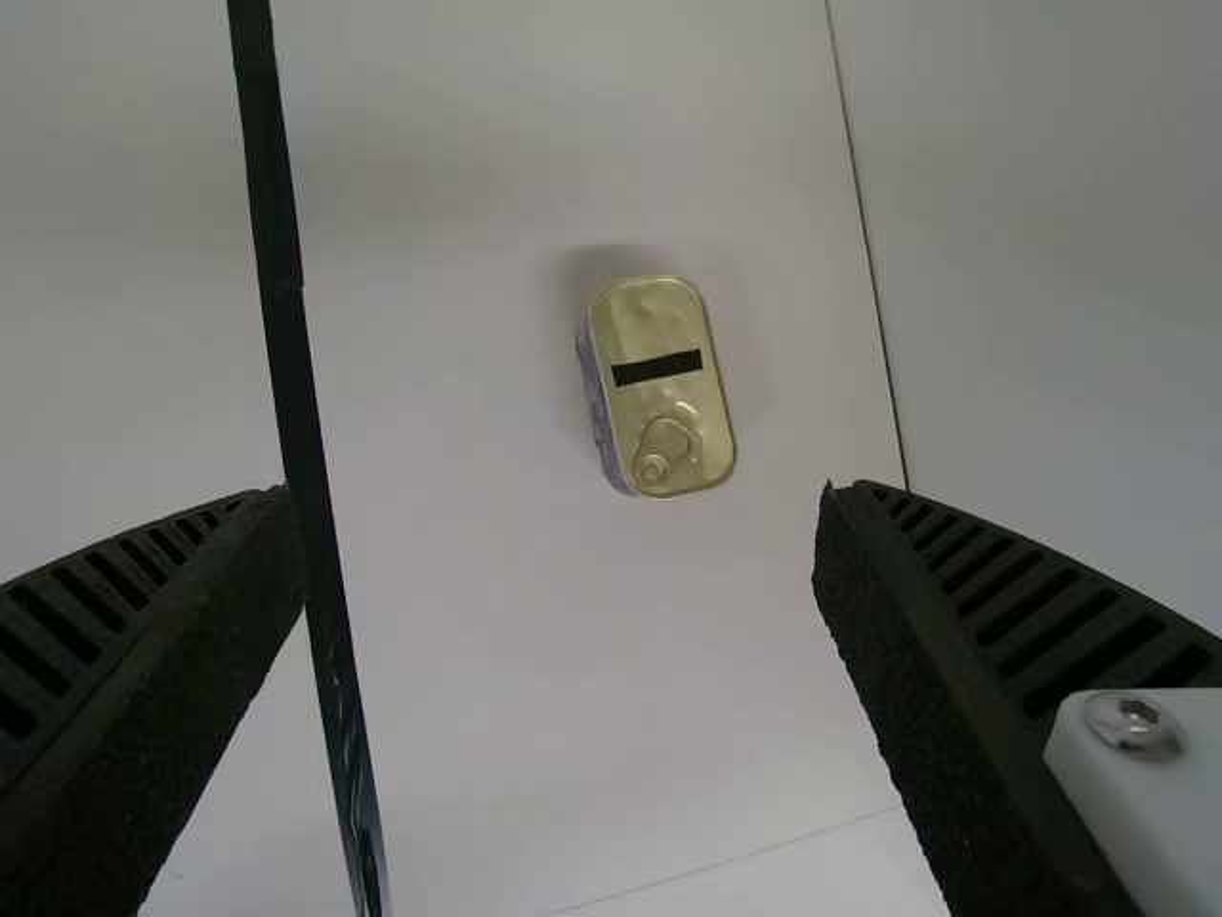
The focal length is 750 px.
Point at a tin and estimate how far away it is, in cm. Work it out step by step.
Pixel: (663, 390)
Edge pixels: (633, 279), (676, 494)
Span in pixels = √((676 - 633)² + (494 - 279)²) = 219 px
True span ≈ 9.9 cm
Depth = focal length · true span / span in pixels = 750 · 9.9 / 219 = 33.9 cm
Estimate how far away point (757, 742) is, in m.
0.39
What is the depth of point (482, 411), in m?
0.37
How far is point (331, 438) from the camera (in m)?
0.35
